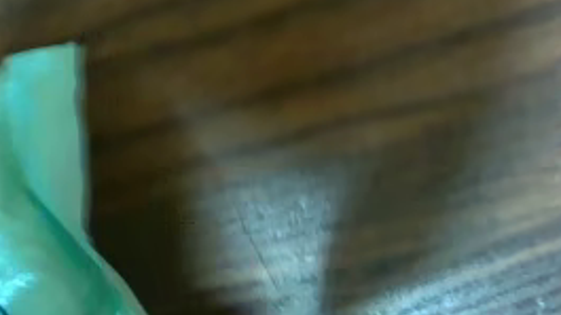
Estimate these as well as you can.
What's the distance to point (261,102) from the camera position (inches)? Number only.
3.6
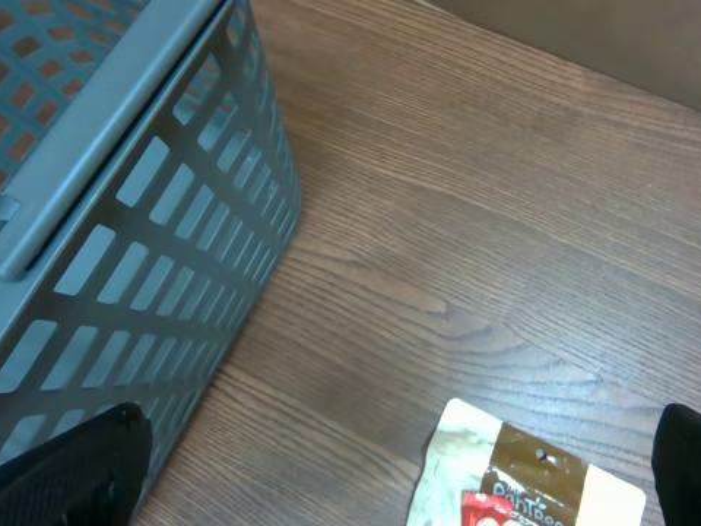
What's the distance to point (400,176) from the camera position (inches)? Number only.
16.4
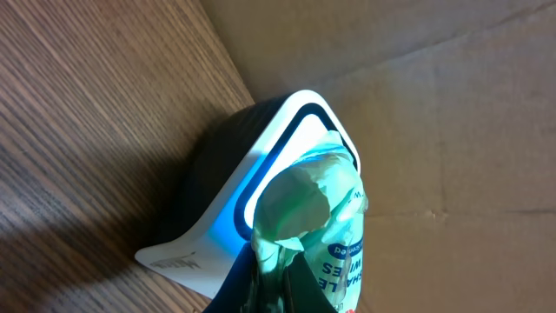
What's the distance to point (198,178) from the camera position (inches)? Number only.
6.6
